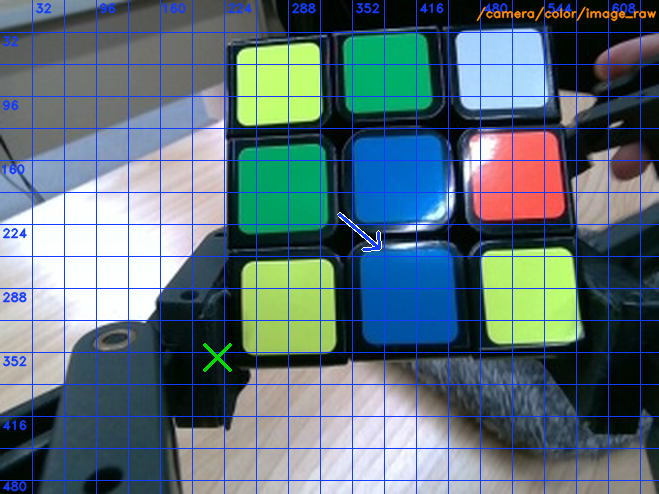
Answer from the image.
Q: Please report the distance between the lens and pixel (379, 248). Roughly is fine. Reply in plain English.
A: Its depth is about 0.08 m.
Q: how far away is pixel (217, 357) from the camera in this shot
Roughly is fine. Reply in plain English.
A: About 0.08 m.
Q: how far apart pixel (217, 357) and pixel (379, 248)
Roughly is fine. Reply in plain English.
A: About 0.03 m, straight-line.
